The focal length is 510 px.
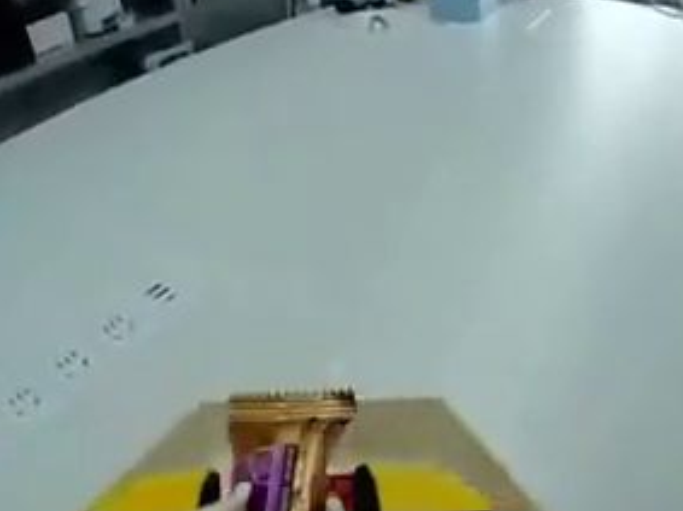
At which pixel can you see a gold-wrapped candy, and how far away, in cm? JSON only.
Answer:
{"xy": [283, 439], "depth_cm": 14.3}

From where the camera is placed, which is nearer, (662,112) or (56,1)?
(662,112)

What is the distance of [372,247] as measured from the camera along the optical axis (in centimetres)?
37.1

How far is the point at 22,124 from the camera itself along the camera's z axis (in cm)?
196.0

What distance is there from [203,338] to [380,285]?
0.390 feet

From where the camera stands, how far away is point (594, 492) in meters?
0.199

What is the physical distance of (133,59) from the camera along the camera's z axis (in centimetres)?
228.4

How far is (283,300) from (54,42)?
2205mm

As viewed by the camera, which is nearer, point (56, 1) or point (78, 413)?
point (78, 413)

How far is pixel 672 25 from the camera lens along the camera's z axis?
3.475 ft

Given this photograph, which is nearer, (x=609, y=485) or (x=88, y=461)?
(x=609, y=485)

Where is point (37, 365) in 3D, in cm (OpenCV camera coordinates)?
(-20.1, 7.6, 29.1)

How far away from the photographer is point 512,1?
1.288 metres

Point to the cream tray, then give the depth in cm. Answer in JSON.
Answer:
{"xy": [179, 447], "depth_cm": 21.2}

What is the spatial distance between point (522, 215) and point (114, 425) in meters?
0.328

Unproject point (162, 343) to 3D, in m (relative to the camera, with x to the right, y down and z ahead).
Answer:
(-0.112, 0.056, 0.304)

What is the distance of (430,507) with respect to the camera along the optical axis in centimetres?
8.7

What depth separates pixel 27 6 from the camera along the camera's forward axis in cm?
177.9

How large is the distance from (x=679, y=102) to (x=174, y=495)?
2.508ft
